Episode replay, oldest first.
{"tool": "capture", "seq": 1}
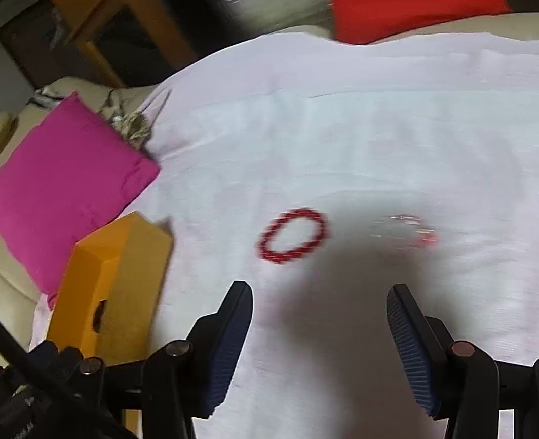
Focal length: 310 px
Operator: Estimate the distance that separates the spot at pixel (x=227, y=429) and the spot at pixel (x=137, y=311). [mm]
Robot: 162mm
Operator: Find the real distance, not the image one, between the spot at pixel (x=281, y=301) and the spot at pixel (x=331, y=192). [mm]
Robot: 113mm
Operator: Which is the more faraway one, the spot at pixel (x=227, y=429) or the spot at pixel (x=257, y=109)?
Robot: the spot at pixel (x=257, y=109)
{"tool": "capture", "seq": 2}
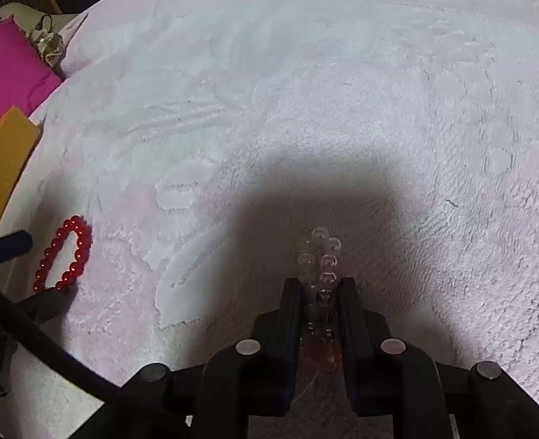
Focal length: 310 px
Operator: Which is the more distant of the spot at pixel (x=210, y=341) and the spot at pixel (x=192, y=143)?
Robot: the spot at pixel (x=192, y=143)
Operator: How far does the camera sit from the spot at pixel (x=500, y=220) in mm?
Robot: 113mm
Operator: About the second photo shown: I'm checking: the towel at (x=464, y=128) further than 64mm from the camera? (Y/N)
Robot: Y
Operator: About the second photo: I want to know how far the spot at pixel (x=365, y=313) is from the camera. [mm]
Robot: 94mm
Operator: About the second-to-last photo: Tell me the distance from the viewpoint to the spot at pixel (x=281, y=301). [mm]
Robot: 244mm
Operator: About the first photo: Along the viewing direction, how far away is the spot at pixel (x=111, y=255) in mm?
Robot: 447mm
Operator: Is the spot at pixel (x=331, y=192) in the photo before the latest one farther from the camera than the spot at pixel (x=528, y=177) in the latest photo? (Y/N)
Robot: Y
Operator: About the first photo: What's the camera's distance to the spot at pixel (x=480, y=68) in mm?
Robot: 276mm
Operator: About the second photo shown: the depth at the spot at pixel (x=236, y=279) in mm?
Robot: 139mm
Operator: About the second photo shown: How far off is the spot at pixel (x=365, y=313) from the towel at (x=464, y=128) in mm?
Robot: 121mm
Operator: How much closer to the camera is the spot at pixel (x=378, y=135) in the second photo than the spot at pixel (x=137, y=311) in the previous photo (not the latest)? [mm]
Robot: 149mm
